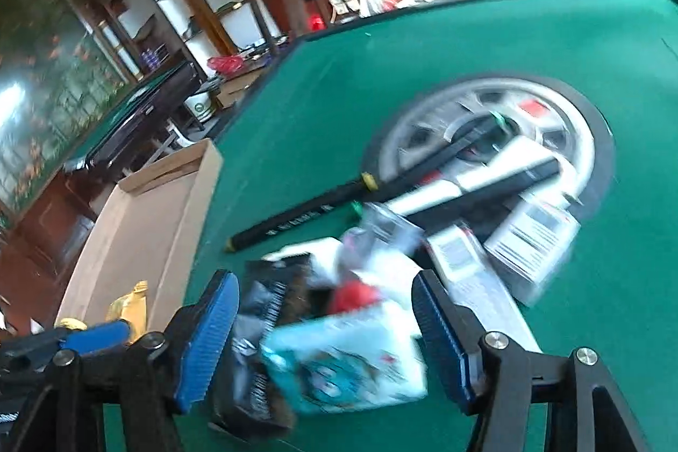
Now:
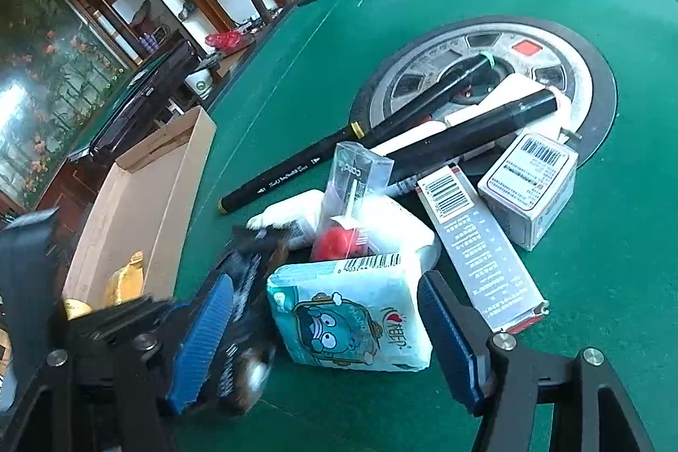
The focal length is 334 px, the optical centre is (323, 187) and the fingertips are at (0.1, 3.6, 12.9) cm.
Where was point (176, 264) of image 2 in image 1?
[181, 295]
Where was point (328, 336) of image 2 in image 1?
[329, 385]
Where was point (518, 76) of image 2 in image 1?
[525, 139]
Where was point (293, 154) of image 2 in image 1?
[304, 200]
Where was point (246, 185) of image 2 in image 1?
[256, 227]
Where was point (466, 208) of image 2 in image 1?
[474, 268]
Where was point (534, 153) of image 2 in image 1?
[538, 220]
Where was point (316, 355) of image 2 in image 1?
[319, 403]
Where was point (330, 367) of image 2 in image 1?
[333, 411]
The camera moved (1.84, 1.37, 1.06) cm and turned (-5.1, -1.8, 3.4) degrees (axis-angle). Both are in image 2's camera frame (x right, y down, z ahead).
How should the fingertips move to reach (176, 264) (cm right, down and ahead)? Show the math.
Match in image 1: (181, 295)
Lens distortion: large, but it has little effect on this depth
With the camera's turn undone = (181, 295) rotated by (5.1, 1.8, -3.4) degrees = (202, 269)
Parallax in x = 202 - 176 = 26 px
Pixels from centre = 202 - 323 = -121 px
Depth = (focal length × move right - pixels from centre × move ahead) / parallax = (334 × 1.84 - (-121) × 1.06) / 26 = (614.56 - (-128.26)) / 26 = 742.82 / 26 = 28.6 cm
Right of the camera ≈ -13.9 cm
Down from the camera ≈ 7.2 cm
Offset = (right, down, depth) - fingertips = (-13.9, 7.2, 28.6) - (0.1, 3.6, 12.9) = (-14.0, 3.6, 15.7) cm
Would closing now pinch that exact spot? no
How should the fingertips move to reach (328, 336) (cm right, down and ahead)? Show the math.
Match in image 1: (329, 385)
Lens distortion: too large to triangulate
Estimated depth ≈ 14.6 cm
Right of the camera ≈ 0.2 cm
Down from the camera ≈ 7.0 cm
Offset = (right, down, depth) - fingertips = (0.2, 7.0, 14.6) - (0.1, 3.6, 12.9) = (0.1, 3.4, 1.7) cm
Would closing now pinch that exact spot? no
